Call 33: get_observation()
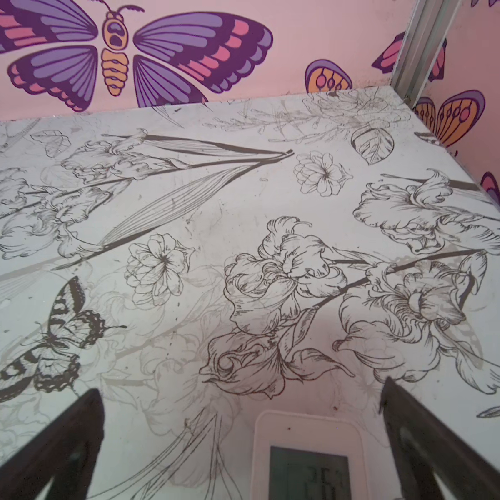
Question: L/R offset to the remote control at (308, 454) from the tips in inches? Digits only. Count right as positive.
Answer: 1.3

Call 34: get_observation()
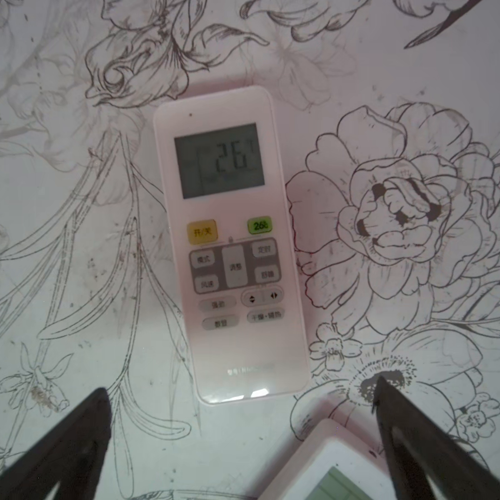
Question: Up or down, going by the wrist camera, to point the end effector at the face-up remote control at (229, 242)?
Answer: up

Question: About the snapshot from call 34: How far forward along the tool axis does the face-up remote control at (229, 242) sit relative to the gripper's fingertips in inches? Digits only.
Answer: 2.2

